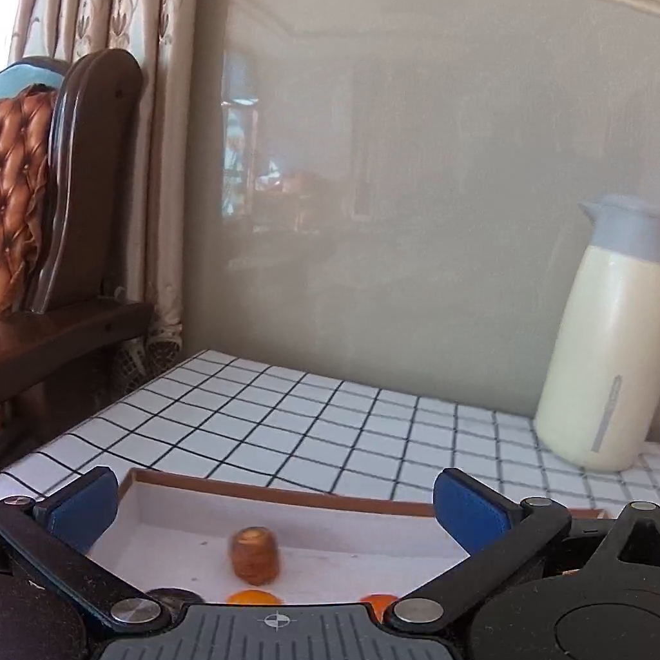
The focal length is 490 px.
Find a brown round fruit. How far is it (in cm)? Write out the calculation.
Pixel: (254, 546)
Opposite edges: (230, 559), (278, 553)
Span in the image = √((278 − 230)² + (559 − 553)²) = 48 px
True span ≈ 2.8 cm
Depth = focal length × true span / span in the image = 490 × 2.8 / 48 = 28.6 cm
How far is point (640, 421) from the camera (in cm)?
38.1
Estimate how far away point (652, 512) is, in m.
0.07
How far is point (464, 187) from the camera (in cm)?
51.1
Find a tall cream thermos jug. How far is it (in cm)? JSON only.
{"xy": [616, 336], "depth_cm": 36.9}
